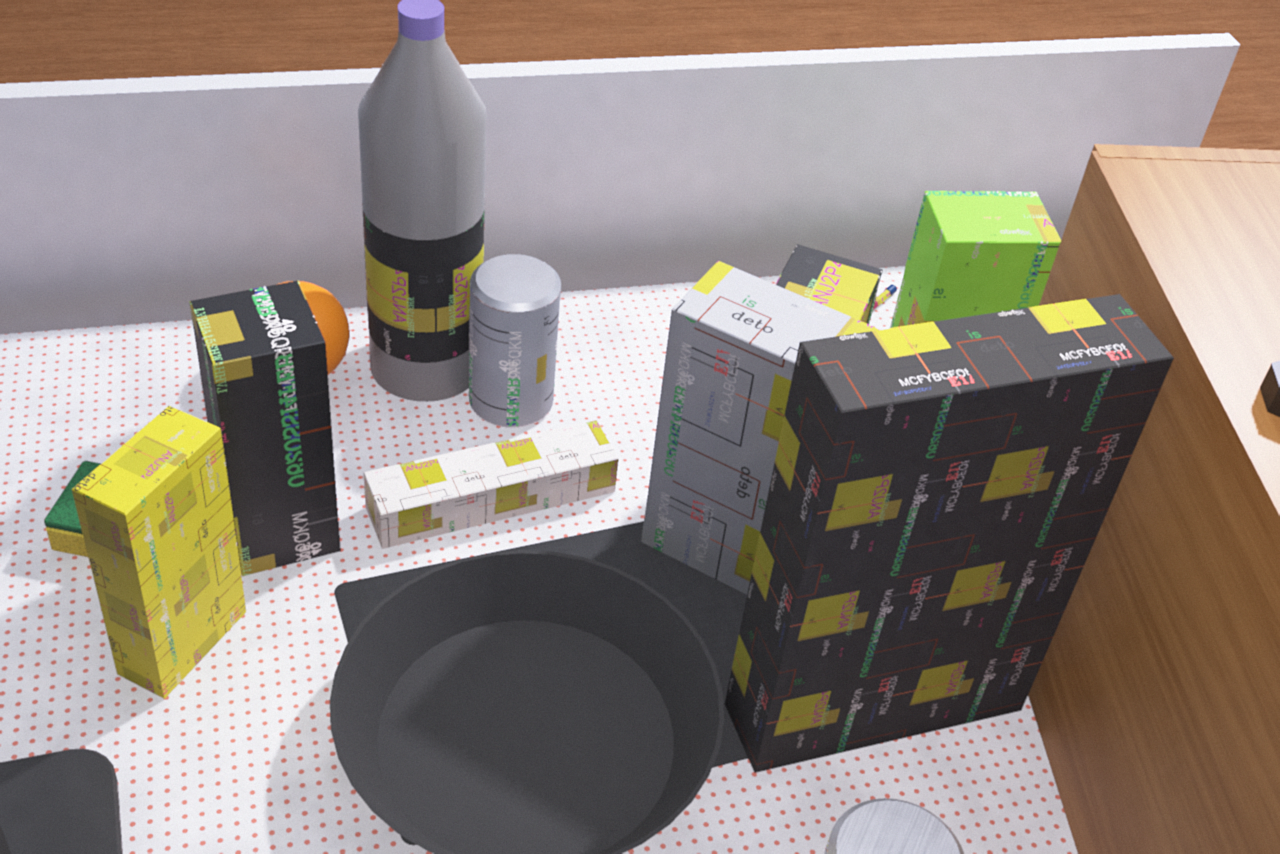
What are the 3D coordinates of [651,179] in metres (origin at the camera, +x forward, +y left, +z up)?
(1.296, -0.010, 0.212)

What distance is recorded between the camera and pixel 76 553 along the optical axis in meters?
1.030

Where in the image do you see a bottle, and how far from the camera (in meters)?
[421, 209], 1.051 meters

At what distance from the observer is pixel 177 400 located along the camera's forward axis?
3.781 ft

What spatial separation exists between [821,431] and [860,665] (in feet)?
0.655

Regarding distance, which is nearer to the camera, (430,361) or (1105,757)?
(1105,757)

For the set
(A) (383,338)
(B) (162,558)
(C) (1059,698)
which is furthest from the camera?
(A) (383,338)

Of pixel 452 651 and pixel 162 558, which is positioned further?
pixel 452 651

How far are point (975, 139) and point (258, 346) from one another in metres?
0.712

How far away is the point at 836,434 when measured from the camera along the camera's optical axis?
2.461ft

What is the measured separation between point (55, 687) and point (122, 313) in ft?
1.348

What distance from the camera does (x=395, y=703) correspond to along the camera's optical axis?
0.963 meters

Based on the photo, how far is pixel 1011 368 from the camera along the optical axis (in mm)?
775

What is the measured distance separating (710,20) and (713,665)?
2169 mm

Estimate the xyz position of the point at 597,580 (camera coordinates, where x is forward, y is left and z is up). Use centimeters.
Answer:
(101.0, 2.8, -10.2)

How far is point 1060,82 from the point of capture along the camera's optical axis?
1.323 meters

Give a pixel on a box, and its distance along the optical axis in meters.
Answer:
(271, 421), 0.950 meters

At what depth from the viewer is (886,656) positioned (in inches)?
35.69

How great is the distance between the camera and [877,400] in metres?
0.748
